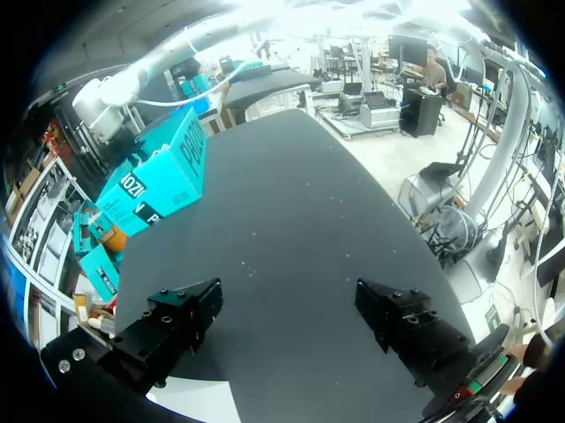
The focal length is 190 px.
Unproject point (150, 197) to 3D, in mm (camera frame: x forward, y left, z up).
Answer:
(355, 327, 47)

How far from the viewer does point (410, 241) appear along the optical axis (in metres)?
0.26

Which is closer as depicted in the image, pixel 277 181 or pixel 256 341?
pixel 256 341

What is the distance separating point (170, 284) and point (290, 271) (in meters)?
0.24

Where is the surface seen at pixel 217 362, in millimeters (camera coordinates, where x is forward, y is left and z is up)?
(198, 103, -214)

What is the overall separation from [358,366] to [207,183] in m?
0.50

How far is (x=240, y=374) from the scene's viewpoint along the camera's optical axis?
0.18 metres

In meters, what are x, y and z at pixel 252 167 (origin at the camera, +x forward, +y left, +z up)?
(0.455, 0.088, 0.125)

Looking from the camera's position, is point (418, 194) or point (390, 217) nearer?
point (390, 217)

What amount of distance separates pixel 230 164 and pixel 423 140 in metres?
2.11

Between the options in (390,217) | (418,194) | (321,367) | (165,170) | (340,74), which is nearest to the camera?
(321,367)

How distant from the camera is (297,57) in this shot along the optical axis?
281.5 cm

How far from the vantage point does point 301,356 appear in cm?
19.3

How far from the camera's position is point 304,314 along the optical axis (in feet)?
0.75

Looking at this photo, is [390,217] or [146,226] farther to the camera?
[146,226]

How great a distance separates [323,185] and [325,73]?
10.997 feet

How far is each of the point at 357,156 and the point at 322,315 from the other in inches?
62.73

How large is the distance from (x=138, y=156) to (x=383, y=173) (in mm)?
1603

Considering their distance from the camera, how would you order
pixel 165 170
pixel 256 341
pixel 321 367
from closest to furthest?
pixel 321 367 < pixel 256 341 < pixel 165 170

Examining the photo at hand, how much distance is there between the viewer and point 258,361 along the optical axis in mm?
195

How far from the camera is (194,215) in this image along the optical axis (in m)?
0.39

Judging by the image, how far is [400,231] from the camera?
0.895ft

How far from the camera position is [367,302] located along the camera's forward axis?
0.293ft
